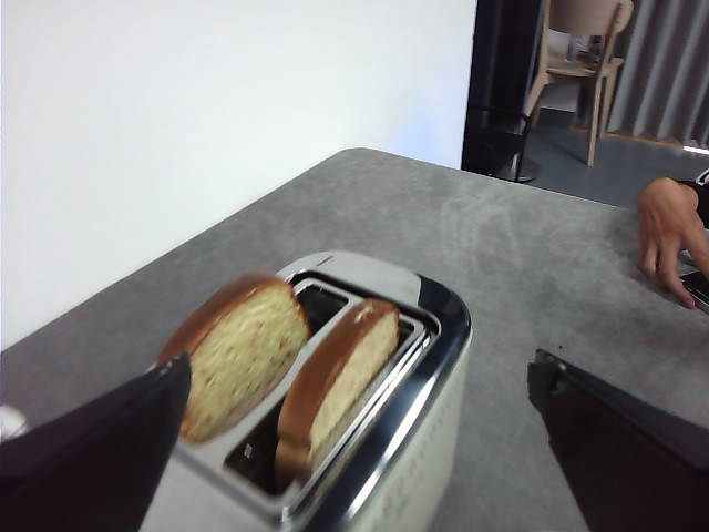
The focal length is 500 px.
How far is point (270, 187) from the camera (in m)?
0.91
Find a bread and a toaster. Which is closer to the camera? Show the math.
Bread: pixel (242, 338), depth ≈ 30.0 cm
Toaster: pixel (380, 479), depth ≈ 25.1 cm
Compare the depths: 25.1 < 30.0
Closer to the camera: toaster
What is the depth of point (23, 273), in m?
0.58
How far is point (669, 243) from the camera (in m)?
0.64
